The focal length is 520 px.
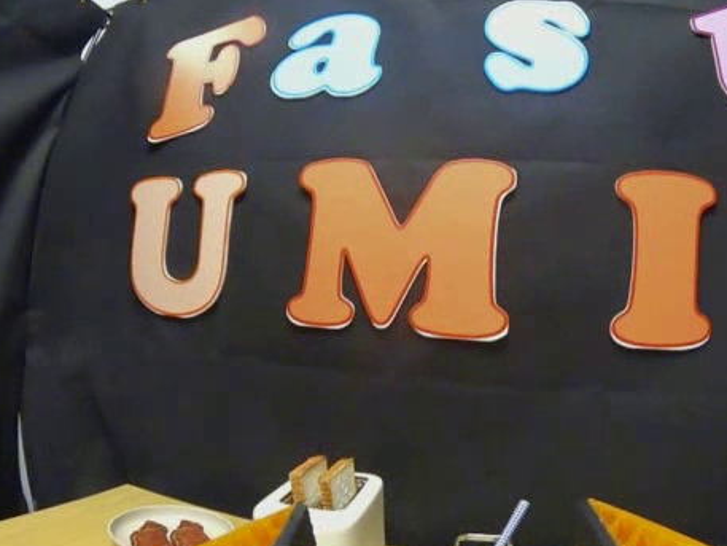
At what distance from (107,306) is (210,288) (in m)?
0.260

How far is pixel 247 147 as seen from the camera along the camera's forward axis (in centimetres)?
86.8

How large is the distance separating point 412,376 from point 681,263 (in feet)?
1.373

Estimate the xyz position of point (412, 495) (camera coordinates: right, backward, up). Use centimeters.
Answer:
(6.2, -68.2, -36.5)

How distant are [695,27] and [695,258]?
480 mm

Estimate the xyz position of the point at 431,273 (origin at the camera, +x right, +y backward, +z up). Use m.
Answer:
(0.094, -0.721, 0.000)

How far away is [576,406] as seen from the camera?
633 millimetres

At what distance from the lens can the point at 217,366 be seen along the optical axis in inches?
32.10

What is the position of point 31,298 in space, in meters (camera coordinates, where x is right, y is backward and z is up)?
(-0.765, -1.012, -0.053)

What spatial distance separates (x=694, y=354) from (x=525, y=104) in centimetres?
48.7

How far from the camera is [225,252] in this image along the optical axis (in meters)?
0.839

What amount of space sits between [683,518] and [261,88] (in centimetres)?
105.9

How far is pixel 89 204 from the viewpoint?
982 mm

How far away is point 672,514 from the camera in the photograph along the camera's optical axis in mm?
562

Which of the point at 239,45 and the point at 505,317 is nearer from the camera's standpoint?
the point at 505,317

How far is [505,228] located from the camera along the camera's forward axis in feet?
2.313

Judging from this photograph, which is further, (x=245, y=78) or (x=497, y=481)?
(x=245, y=78)

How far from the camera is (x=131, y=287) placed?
2.964 feet

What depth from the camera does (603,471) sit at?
60.5 centimetres

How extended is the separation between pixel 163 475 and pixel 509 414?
0.616 metres
